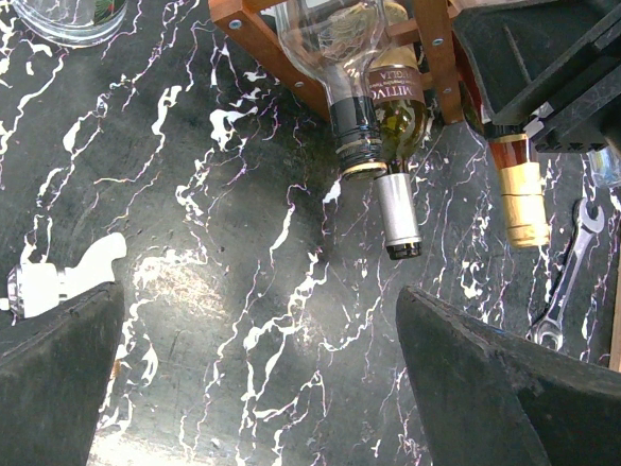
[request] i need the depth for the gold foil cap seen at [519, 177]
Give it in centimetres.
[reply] ~34.2 centimetres.
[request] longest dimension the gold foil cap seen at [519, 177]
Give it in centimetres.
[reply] ~6.1 centimetres.
